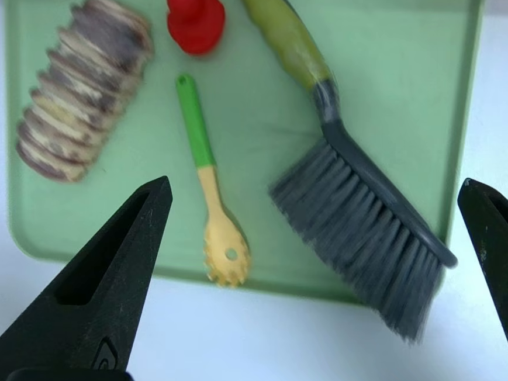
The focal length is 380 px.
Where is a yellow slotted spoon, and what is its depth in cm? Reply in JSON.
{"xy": [227, 250], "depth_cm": 31.4}
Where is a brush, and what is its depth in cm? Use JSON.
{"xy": [349, 212], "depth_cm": 26.0}
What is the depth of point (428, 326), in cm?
30.4
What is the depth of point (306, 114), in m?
0.300
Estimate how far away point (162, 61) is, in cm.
31.7
